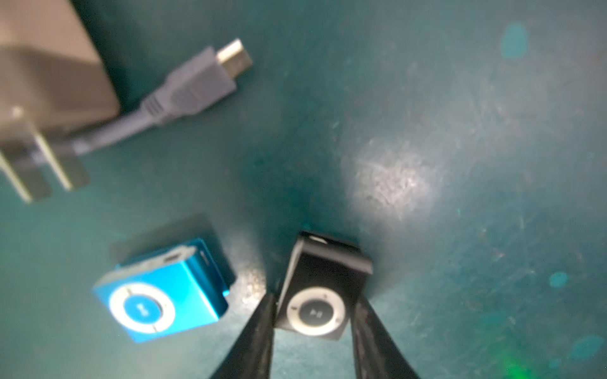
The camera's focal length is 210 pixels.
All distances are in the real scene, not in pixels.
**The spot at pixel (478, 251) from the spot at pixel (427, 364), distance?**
2.6 in

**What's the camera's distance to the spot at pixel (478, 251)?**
It's 3.6 in away.

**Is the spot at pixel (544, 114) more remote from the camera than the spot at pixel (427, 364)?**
No

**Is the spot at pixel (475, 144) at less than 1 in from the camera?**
No

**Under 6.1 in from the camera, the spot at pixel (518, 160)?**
Yes

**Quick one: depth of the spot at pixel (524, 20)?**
It's about 2.6 in away.

